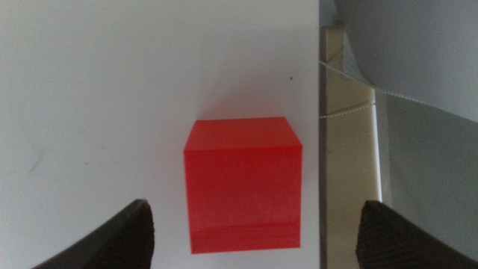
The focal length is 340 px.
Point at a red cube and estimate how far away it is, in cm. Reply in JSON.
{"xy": [243, 183], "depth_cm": 14.4}
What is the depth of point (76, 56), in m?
0.178
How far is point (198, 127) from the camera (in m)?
0.174
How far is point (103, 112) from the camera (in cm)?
18.4
